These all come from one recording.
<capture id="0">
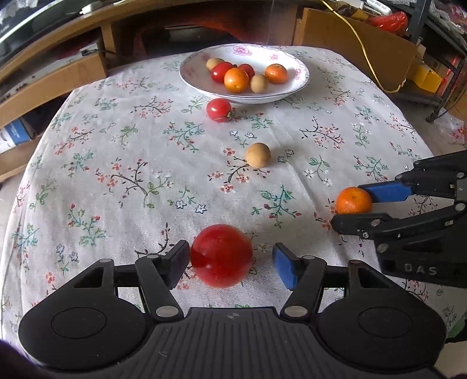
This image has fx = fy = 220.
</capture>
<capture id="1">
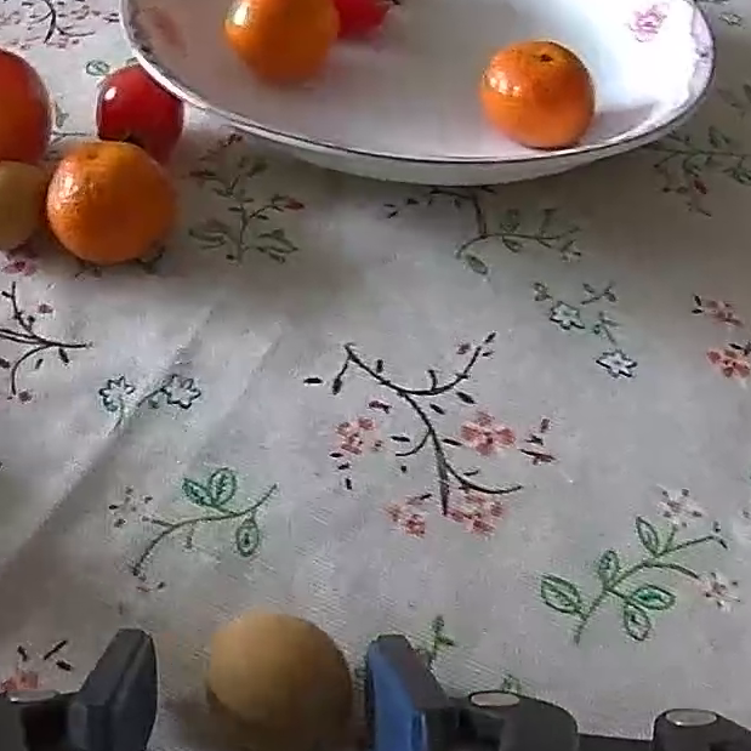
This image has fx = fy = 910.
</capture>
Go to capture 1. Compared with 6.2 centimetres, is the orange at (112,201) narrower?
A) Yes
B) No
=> A)
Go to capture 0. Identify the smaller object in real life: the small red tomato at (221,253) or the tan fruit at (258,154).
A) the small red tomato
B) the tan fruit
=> B)
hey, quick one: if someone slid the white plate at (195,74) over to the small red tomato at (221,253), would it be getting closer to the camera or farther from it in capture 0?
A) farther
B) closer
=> B)
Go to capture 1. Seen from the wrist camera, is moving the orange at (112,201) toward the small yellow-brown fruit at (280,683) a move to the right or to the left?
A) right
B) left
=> A)
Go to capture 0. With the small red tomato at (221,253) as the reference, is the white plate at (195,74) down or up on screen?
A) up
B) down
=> A)
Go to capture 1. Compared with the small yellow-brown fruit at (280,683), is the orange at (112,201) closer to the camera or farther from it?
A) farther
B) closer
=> A)
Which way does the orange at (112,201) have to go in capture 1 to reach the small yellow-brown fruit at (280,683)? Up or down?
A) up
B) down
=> B)
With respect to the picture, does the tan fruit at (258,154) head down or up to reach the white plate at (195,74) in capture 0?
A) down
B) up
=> B)
